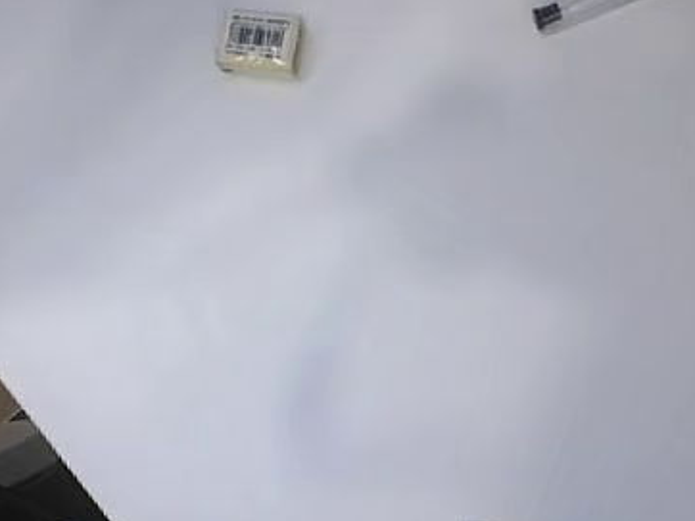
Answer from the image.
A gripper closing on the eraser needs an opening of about 3.2 centimeters.
